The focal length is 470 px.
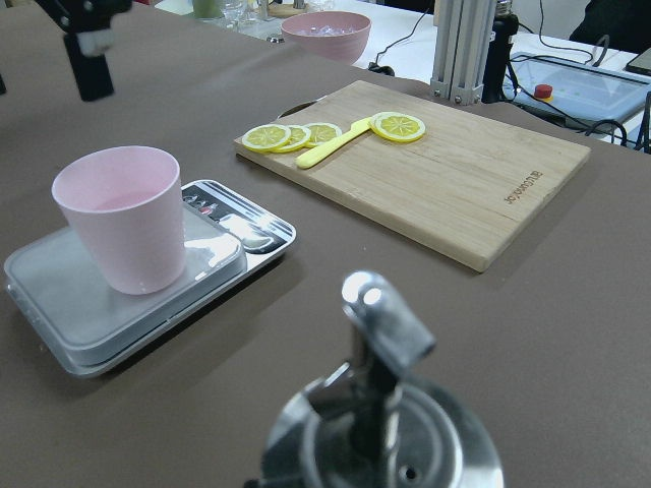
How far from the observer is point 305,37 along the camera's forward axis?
0.944 meters

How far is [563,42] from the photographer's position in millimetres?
1133

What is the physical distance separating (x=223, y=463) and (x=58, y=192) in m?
0.191

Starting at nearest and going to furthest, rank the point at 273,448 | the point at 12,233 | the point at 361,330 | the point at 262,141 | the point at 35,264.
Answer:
the point at 361,330 < the point at 273,448 < the point at 35,264 < the point at 12,233 < the point at 262,141

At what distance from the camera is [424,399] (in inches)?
7.38

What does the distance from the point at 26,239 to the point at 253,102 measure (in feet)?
1.168

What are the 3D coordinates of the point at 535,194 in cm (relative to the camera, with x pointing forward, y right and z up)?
(44.6, 19.8, 4.5)

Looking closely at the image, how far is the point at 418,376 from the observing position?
1.042 ft

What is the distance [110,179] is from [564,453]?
1.105ft

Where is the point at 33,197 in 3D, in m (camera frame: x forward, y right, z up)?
(0.506, -0.316, 0.048)

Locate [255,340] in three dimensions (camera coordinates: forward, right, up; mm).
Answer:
(346, -52, -72)

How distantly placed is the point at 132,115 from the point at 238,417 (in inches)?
20.11

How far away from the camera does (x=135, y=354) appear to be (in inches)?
13.41

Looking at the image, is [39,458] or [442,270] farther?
[442,270]

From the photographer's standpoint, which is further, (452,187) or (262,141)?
(262,141)

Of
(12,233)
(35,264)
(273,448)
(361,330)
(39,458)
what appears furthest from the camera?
(12,233)

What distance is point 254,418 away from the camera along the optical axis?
298mm

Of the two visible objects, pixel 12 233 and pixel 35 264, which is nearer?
pixel 35 264

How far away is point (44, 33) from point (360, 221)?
955 millimetres

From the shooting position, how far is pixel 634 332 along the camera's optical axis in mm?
338

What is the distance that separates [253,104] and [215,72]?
0.511ft

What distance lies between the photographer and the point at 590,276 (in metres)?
0.384

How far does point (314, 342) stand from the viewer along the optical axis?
1.124 feet
